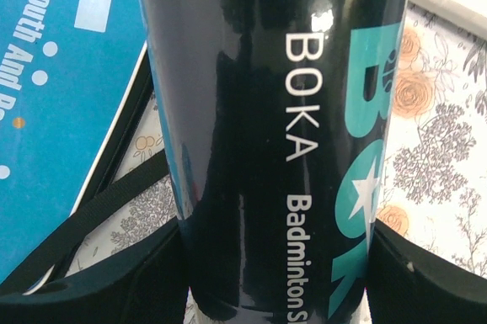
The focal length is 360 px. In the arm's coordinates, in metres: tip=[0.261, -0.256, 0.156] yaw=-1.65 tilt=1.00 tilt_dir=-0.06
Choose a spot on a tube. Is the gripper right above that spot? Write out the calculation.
Tube: at (274, 37)
Where the gripper would land: (279, 217)
Offset right in the image ≈ 0.004 m
Offset up in the image ≈ 0.031 m
Image right, in the arm's axes = (cos(yaw), sin(yaw)) = (cos(-1.65), sin(-1.65)) = (-0.079, -0.997)
Image up, in the arm's axes = (-sin(yaw), cos(yaw)) = (0.997, -0.079)
Move = offset right * image right + offset up * image up = 0.004 * (-0.079, -0.997) + 0.031 * (0.997, -0.079) = (0.031, -0.006) m
Goal = tip + move = (0.261, -0.256) + (0.031, -0.006) = (0.292, -0.262) m
Length of the move = sqrt(0.031^2 + (-0.006)^2) = 0.032 m
Lined up (within 0.02 m)? 0.032 >= 0.02, so no
